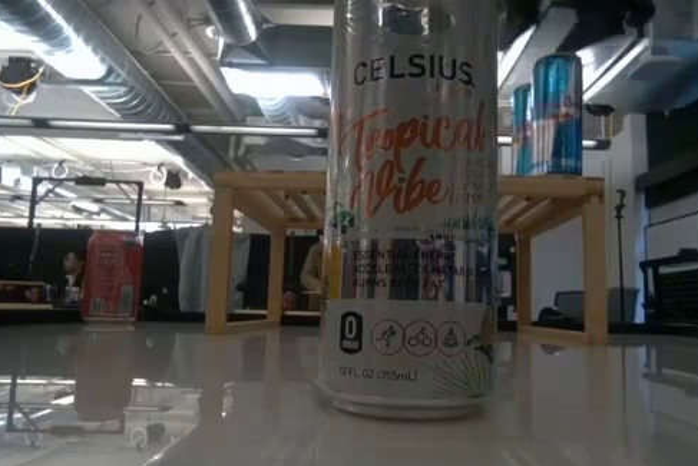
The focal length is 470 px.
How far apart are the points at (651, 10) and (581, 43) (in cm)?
7.0
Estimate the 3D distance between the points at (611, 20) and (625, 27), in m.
0.02
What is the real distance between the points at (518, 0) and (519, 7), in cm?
1.4
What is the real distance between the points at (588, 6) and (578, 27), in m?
0.02
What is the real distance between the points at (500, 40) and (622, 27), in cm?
12.6
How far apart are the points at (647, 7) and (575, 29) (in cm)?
7.3
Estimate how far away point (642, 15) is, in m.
0.48
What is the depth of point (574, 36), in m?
0.53
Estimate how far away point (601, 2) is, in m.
0.51
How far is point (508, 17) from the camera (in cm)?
50.1
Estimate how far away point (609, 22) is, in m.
0.50
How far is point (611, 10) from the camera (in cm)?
49.6
